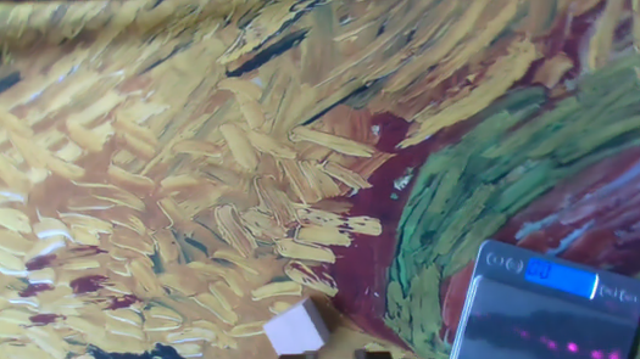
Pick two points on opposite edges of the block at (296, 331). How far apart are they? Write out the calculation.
Real size ≈ 3.5 cm
Edges: (272, 345), (321, 318)
Size in the image = √((321 − 272)² + (345 − 318)²) = 56 px
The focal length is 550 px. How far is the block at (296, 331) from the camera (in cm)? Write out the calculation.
Distance from the camera = focal length × real size ÷ size in the image = 550 × 3.5 ÷ 56 = 34.4 cm
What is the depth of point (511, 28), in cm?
36.2
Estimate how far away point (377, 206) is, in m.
0.37
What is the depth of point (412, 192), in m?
0.37
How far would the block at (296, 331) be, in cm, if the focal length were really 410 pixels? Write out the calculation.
Distance from the camera = focal length × real size ÷ size in the image = 410 × 3.5 ÷ 56 = 25.6 cm
